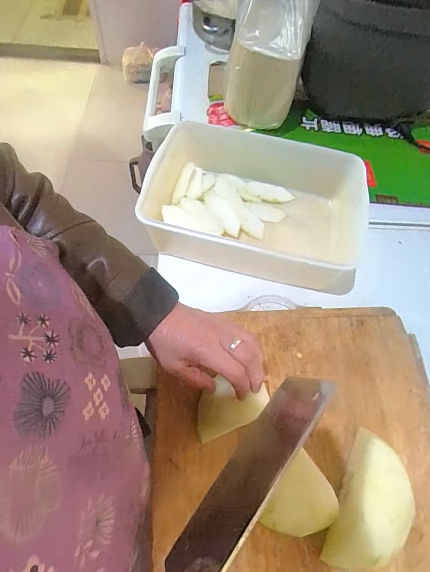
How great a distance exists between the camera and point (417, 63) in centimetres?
66.1

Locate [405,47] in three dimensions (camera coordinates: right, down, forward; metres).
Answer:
(0.369, -0.464, 0.643)

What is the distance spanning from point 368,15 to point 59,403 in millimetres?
776

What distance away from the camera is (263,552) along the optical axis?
330 millimetres

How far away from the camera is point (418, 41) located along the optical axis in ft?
2.102

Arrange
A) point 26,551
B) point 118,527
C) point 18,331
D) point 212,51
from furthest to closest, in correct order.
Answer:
point 212,51
point 118,527
point 18,331
point 26,551

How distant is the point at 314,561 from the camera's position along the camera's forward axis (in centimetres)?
33.1

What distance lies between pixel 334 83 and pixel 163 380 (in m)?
0.668

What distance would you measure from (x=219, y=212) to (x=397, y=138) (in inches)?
18.62

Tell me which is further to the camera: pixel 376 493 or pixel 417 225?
pixel 417 225

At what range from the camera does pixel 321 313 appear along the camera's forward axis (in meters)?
0.455

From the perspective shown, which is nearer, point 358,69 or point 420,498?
point 420,498

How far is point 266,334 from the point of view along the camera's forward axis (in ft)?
1.426

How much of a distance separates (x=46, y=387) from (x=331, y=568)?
0.347m

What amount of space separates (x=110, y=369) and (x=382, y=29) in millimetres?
768

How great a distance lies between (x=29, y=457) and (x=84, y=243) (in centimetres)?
22.8

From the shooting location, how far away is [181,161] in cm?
57.7

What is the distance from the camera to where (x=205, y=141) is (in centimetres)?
54.5

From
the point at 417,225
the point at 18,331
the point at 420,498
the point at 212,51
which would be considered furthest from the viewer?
the point at 212,51

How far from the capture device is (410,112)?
27.87 inches

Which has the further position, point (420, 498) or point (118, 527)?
point (420, 498)

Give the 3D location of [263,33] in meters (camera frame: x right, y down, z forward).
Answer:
(0.081, -0.422, 0.553)

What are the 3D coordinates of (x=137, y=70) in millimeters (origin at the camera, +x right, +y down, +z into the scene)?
(-445, -1243, 1909)
